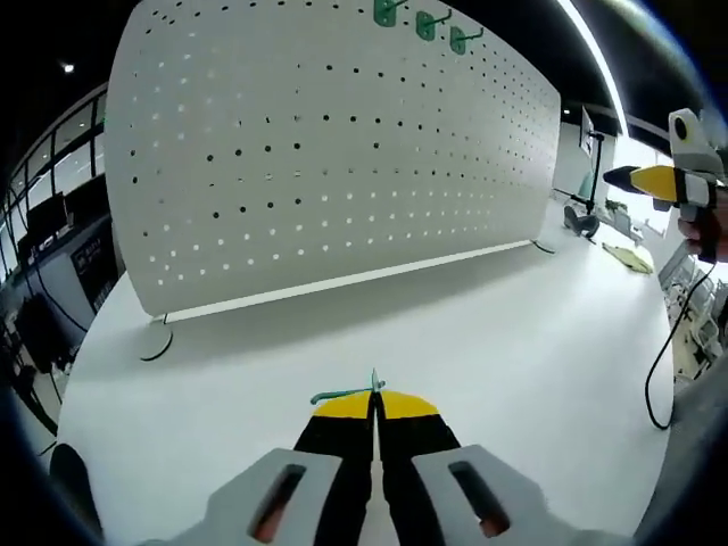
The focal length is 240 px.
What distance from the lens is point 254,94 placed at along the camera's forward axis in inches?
5.43

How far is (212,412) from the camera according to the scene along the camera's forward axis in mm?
125

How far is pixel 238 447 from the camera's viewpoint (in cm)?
10.8

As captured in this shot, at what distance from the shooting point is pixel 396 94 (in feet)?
0.62

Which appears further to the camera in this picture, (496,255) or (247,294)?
(496,255)

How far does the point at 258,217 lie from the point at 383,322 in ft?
0.50

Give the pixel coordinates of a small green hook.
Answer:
(331,396)

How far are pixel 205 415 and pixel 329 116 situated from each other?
0.858ft

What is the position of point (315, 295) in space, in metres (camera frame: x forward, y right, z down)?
(0.256, -0.058, 0.017)

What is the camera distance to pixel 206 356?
0.17 m

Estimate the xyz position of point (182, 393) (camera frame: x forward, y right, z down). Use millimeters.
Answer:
(131, -147, 90)

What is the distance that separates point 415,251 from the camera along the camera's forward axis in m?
0.30

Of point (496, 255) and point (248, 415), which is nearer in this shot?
point (248, 415)

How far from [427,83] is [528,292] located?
0.958 ft

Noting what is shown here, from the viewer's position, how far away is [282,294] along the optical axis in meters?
0.25

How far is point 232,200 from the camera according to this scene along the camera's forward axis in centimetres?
17.8

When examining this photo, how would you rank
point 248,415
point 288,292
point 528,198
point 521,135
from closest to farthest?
point 248,415, point 288,292, point 521,135, point 528,198

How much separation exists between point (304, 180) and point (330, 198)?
0.03 m

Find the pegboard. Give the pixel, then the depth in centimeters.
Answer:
(342, 160), 20.6 centimeters
